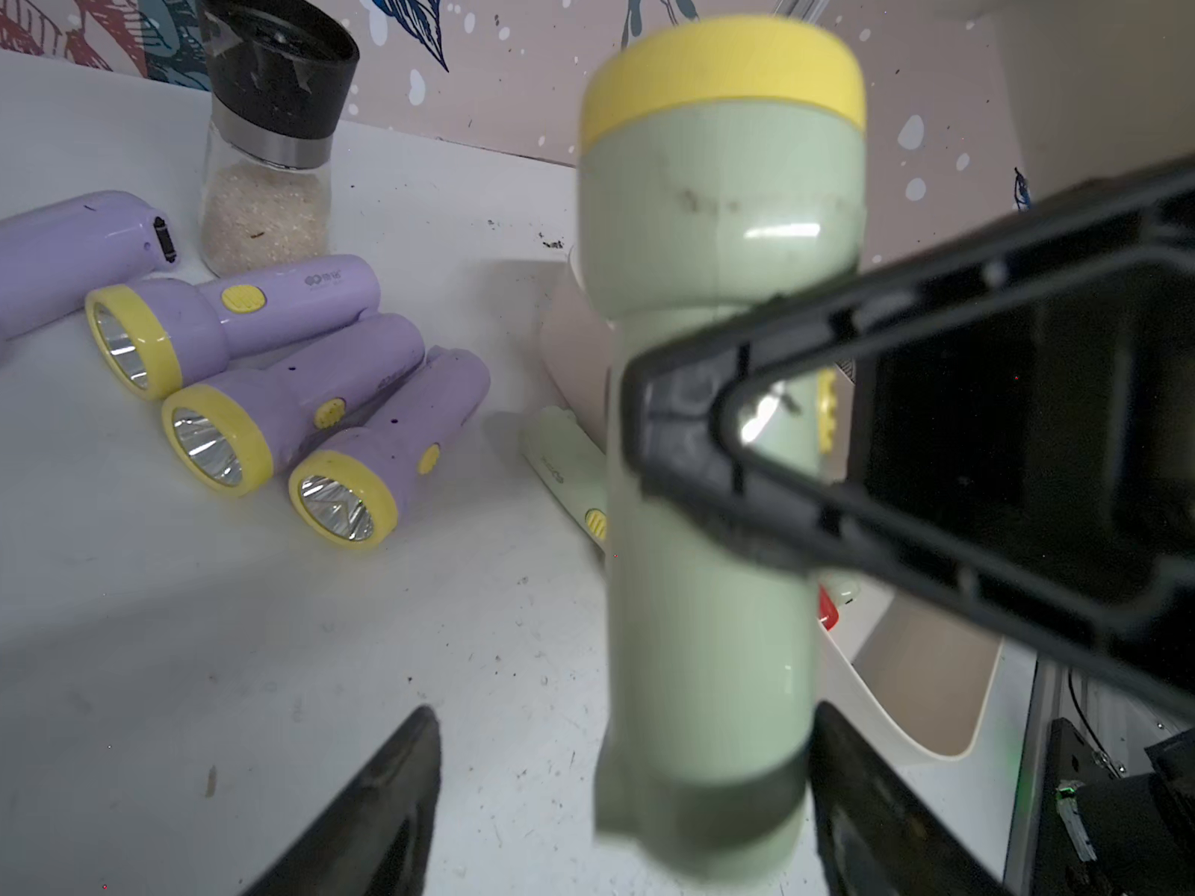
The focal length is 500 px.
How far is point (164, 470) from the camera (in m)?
0.21
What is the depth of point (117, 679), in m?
0.17
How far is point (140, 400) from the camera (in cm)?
22.5
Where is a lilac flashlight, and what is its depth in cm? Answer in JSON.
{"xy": [352, 487], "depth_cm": 20.7}
